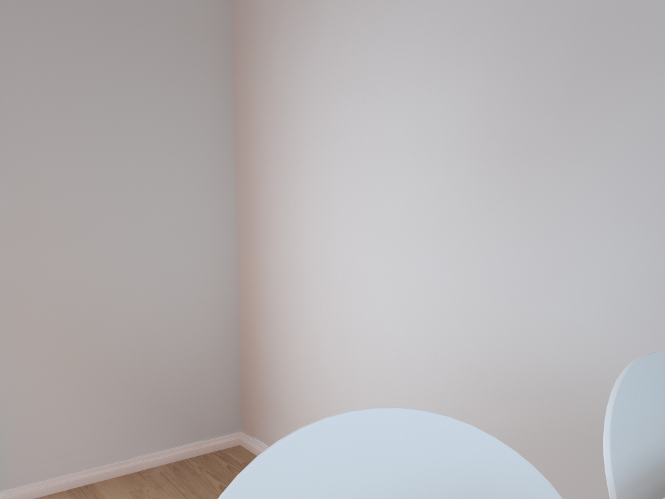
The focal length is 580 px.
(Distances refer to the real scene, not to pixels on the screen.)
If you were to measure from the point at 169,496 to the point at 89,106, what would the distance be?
1.62m

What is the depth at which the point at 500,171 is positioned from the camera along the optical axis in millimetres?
1534

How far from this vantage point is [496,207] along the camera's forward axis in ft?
5.08

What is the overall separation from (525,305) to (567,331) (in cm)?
13

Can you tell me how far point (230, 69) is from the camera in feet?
9.11

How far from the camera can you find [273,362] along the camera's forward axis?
2.56 meters

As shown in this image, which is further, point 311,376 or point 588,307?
point 311,376

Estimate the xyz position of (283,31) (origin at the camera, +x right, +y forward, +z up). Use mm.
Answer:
(-133, 2401, 882)

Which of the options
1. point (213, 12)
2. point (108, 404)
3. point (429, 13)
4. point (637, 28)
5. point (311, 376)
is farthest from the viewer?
point (213, 12)

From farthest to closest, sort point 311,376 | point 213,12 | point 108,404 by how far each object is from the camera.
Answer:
point 213,12 > point 108,404 > point 311,376

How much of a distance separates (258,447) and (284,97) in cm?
159

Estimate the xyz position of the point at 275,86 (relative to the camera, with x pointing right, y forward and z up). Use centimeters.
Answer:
(-17, 247, 67)

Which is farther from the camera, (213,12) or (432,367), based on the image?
(213,12)

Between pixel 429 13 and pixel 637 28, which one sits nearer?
pixel 637 28

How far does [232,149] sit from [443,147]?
1.35 m

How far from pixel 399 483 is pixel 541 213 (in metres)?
1.00

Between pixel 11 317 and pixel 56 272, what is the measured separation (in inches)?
9.4

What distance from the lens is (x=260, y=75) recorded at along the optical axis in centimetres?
257

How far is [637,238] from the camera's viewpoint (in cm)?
125

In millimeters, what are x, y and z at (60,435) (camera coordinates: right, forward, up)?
(-1049, 2367, -789)

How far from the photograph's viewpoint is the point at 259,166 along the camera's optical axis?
261 centimetres

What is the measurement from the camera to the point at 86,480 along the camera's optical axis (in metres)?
2.41

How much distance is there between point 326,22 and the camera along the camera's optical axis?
2.15 metres
